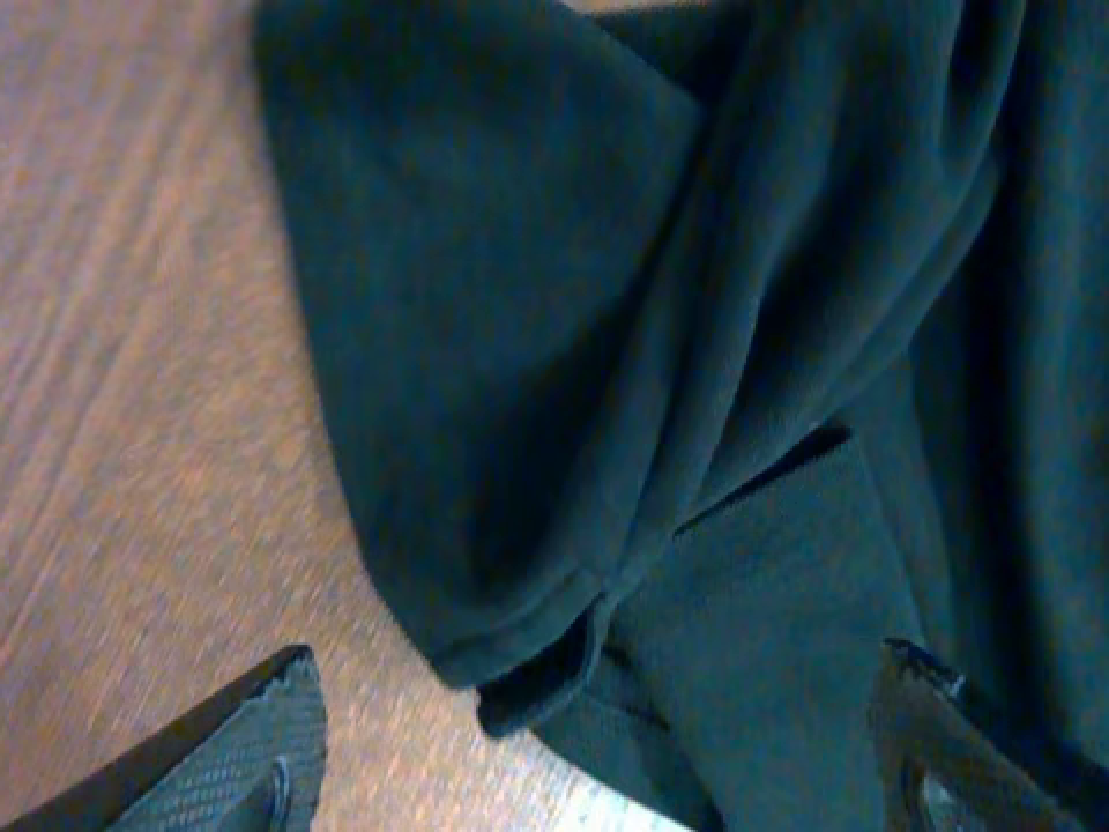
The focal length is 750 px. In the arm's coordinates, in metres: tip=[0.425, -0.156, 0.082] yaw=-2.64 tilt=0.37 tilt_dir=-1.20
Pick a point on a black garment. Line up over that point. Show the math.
Black garment: pixel (902, 239)
Spot straight below the gripper: (585, 568)
Error right in the picture ≈ 0.061 m
Error up in the picture ≈ 0.065 m
Picture right, in the arm's axes = (cos(yaw), sin(yaw)) = (cos(-2.64), sin(-2.64)) = (-0.877, -0.481)
Picture up, in the arm's axes = (-sin(yaw), cos(yaw)) = (0.481, -0.877)
Move = error right × picture right + error up × picture up = 0.061 × (-0.877, -0.481) + 0.065 × (0.481, -0.877) = (-0.022, -0.086) m
Target = tip + move = (0.425, -0.156) + (-0.022, -0.086) = (0.403, -0.242) m
Distance to move = √((-0.022)² + (-0.086)²) = 0.089 m
Lined up to begin with (within 0.02 m)? 0.089 ≥ 0.02, so no
